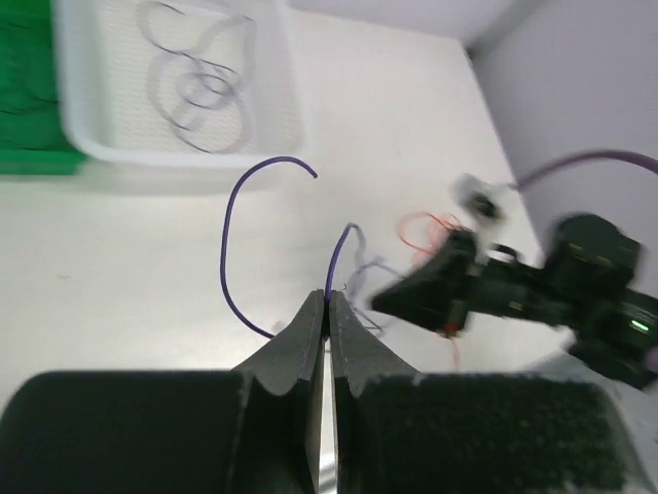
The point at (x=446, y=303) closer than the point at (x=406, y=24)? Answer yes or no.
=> Yes
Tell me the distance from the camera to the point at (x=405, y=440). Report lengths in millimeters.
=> 31 millimeters
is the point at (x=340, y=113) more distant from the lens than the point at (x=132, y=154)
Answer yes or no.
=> Yes
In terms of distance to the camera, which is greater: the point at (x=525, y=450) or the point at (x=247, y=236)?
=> The point at (x=247, y=236)
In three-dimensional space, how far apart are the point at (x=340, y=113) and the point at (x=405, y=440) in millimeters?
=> 705 millimeters
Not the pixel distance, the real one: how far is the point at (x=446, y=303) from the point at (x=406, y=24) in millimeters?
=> 629 millimeters
